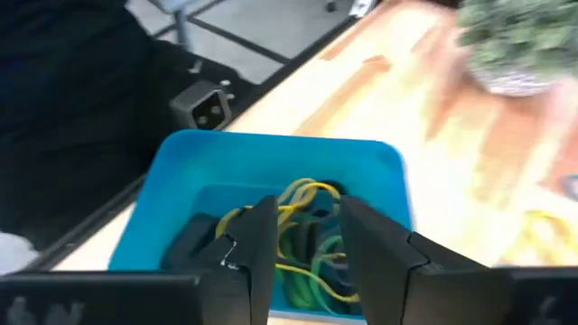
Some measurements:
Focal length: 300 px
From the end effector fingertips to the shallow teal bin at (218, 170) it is 17.7 centimeters.
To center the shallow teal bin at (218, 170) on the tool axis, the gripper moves 7.4 centimeters to the left and 4.7 centimeters down.
